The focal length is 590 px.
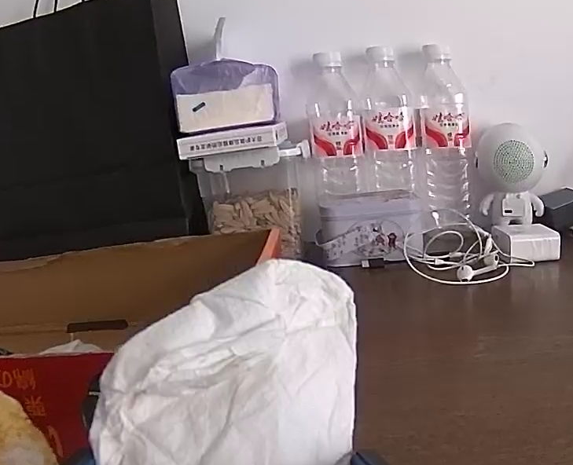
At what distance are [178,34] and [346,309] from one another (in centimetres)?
57.2

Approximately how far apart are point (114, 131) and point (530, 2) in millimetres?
519

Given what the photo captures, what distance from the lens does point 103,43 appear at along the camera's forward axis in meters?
0.60

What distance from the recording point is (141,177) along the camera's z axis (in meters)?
0.62

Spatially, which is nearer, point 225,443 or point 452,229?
point 225,443

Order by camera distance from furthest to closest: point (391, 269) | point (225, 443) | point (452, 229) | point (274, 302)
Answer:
point (452, 229)
point (391, 269)
point (274, 302)
point (225, 443)

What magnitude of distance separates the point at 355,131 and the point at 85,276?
342mm

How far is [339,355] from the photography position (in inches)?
5.78

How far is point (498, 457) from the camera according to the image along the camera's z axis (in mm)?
246

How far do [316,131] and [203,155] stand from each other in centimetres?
15.0

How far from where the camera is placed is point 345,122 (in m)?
0.65

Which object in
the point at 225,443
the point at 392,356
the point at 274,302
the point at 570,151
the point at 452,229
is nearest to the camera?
the point at 225,443

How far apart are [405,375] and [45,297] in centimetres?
31.3

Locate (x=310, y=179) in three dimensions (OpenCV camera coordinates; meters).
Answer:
(0.026, -0.059, 0.646)

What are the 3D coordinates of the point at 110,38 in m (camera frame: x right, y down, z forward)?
(-0.186, -0.218, 0.598)

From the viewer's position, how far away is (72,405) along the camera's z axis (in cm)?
24.0

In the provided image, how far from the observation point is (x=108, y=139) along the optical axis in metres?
0.62

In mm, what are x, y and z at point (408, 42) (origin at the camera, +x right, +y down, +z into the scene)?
(148, -230, 669)

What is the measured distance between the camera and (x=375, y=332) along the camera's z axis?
1.346 ft

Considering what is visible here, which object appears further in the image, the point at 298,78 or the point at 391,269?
the point at 298,78

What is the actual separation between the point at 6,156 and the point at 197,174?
9.59 inches

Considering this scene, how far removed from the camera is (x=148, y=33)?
1.908ft
